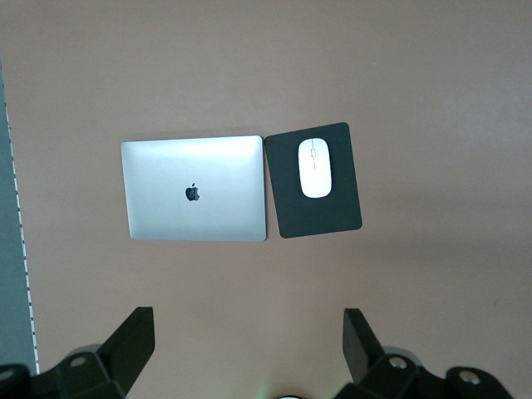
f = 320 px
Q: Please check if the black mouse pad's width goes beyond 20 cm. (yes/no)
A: No
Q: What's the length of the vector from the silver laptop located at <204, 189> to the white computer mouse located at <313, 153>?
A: 23.2 cm
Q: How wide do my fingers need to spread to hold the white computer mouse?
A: 5.6 cm
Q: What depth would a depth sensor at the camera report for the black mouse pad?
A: 64.6 cm
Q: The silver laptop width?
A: 20.9 cm
